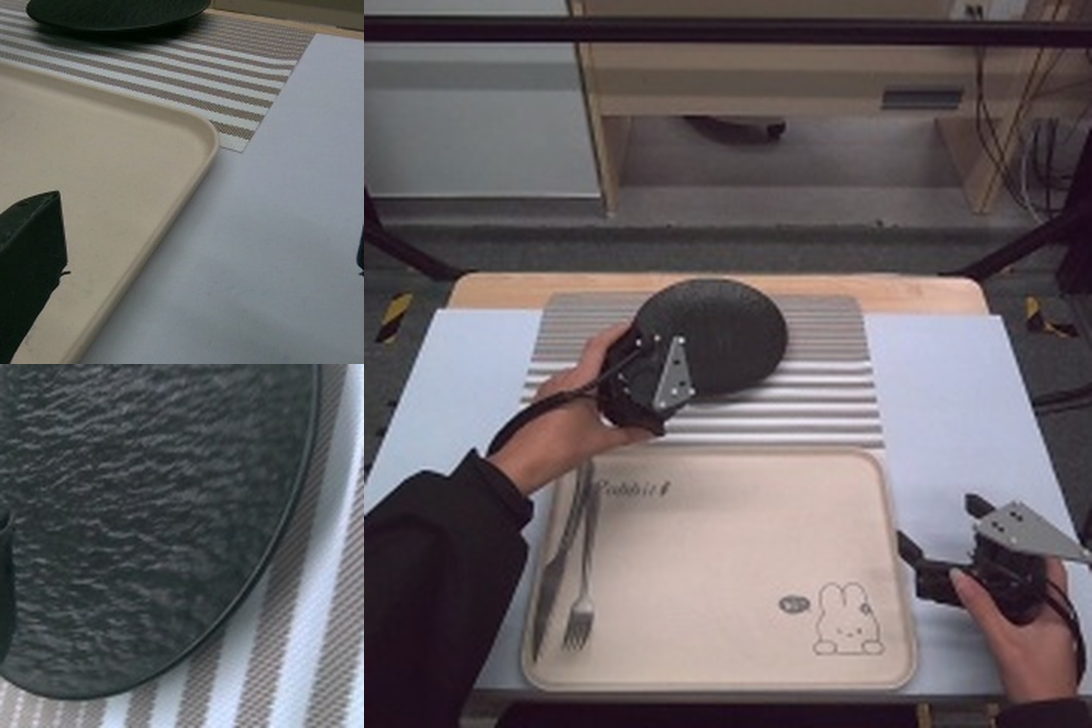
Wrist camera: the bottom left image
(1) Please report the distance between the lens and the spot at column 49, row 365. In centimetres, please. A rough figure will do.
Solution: 26
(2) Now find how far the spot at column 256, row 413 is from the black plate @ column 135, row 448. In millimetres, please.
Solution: 58
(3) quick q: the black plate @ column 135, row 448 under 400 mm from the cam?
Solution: yes
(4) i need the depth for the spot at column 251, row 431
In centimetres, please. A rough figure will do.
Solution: 18
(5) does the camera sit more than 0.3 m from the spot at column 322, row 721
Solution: no
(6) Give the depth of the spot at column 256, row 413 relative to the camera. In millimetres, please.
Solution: 182
